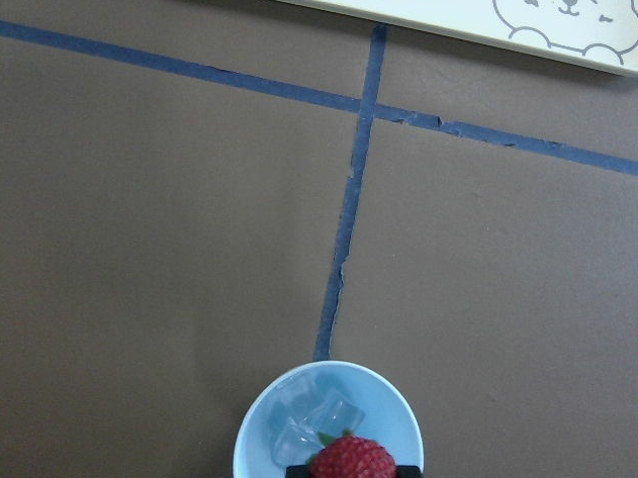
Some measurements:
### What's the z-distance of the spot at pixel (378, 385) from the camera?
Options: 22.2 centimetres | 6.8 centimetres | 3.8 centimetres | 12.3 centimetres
22.2 centimetres

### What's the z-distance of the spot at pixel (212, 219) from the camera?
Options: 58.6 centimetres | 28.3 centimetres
28.3 centimetres

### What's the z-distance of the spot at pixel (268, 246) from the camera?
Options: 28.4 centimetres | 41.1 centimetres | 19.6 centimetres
28.4 centimetres

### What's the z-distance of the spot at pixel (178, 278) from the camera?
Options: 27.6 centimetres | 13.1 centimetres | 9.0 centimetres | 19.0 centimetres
27.6 centimetres

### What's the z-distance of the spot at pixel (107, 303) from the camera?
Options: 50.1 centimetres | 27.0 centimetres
27.0 centimetres

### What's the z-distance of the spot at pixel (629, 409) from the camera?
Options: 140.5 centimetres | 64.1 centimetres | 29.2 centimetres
29.2 centimetres

